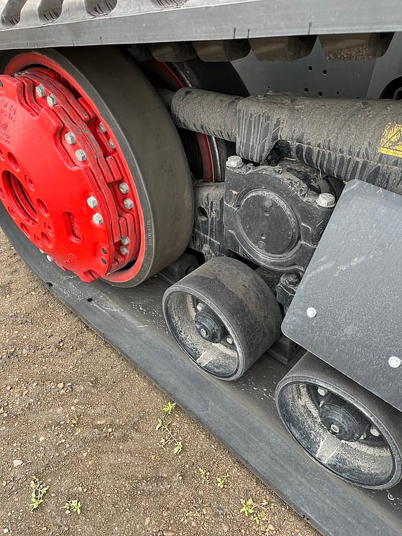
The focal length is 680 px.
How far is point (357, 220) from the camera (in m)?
1.497
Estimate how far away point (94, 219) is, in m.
1.932
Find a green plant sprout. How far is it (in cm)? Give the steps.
Pixel: (37, 492)
Opposite edges: (35, 509), (38, 479)
Size in pixels = sqrt((38 - 35)**2 + (509 - 479)**2) = 30 px
Actual size ~ 8.6 cm
Distance = focal length * actual size / size in pixels = 680 * 8.6 / 30 = 194.9 cm
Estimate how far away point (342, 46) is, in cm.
135.3
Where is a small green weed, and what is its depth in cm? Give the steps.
Pixel: (168, 436)
Opposite edges: (157, 418), (179, 453)
Size in pixels = sqrt((179 - 157)**2 + (453 - 418)**2) = 41 px
Actual size ~ 12.5 cm
Distance = focal length * actual size / size in pixels = 680 * 12.5 / 41 = 207.3 cm
